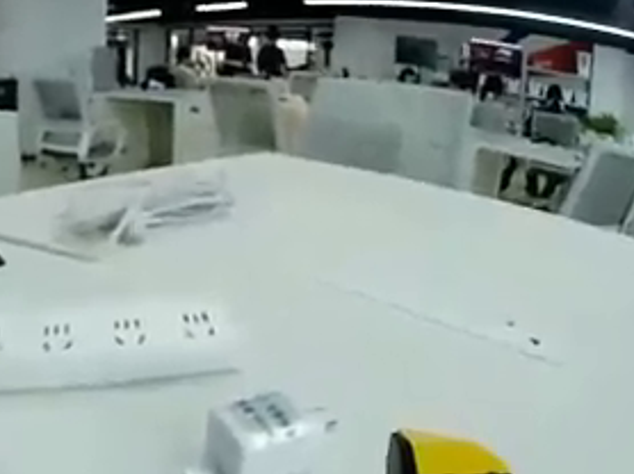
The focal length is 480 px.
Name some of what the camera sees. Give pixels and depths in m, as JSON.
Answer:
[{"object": "boxy white charger", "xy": [265, 436], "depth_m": 0.201}]

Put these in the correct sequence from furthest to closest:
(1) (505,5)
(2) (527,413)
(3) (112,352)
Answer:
(1) (505,5) → (2) (527,413) → (3) (112,352)

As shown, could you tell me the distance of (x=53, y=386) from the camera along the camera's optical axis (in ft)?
0.803

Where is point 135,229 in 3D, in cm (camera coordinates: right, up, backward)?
(-19.6, 0.9, -49.8)

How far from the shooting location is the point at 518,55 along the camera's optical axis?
14.711ft

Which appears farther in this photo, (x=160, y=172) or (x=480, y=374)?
(x=160, y=172)

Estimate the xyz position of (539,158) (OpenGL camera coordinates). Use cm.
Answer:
(115.0, 37.5, -223.2)

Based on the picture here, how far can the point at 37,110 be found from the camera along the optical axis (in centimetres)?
299.9

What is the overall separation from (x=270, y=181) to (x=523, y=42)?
4.729 metres

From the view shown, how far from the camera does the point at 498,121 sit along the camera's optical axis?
3.371 metres

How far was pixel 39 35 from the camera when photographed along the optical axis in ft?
12.049

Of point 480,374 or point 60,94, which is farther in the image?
point 60,94

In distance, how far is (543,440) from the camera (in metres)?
0.265

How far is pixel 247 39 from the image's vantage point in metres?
4.756

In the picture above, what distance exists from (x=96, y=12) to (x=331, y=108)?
4.068m

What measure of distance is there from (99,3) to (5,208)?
4.568 metres

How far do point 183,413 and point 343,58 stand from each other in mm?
5301

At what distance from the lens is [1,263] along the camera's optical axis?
29.4 cm
